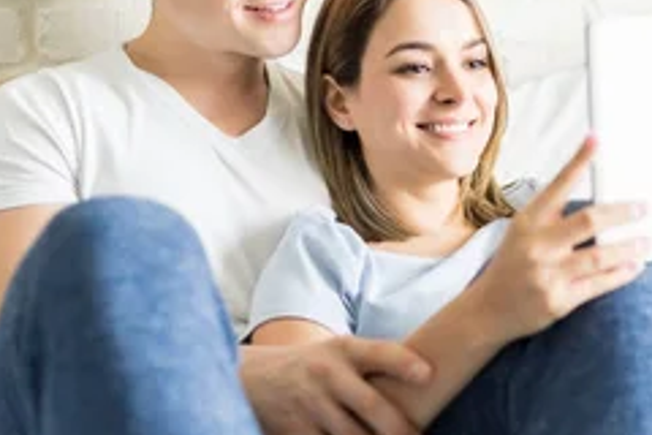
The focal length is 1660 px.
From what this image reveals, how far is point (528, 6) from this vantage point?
2.06 m

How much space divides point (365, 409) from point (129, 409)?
0.26 metres

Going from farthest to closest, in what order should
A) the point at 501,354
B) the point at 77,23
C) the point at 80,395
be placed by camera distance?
the point at 77,23
the point at 501,354
the point at 80,395

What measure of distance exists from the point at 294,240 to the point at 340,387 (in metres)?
0.36

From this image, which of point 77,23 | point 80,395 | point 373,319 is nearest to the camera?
point 80,395

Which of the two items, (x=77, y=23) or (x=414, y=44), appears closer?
(x=414, y=44)

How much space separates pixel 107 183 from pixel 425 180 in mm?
304

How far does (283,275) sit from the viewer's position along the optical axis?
1454mm

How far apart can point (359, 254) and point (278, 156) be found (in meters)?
0.21

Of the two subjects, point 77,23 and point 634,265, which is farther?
point 77,23

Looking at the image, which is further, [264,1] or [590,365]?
[264,1]

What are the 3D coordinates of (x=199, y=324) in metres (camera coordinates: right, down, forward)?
(-0.07, 0.06, 0.97)

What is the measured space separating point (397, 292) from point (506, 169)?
39 centimetres

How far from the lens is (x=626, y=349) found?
1033mm

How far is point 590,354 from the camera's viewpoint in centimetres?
104

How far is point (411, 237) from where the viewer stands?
1579mm

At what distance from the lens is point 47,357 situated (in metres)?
0.96

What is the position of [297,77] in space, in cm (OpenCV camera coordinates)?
(-3, -15, 180)

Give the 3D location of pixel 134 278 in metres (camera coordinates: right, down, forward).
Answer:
(-0.11, 0.03, 0.95)

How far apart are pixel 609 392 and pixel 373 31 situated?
66 cm

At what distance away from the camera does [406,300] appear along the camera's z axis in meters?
1.47

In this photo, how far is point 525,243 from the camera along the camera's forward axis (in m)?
1.09

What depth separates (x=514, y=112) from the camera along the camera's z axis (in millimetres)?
1890
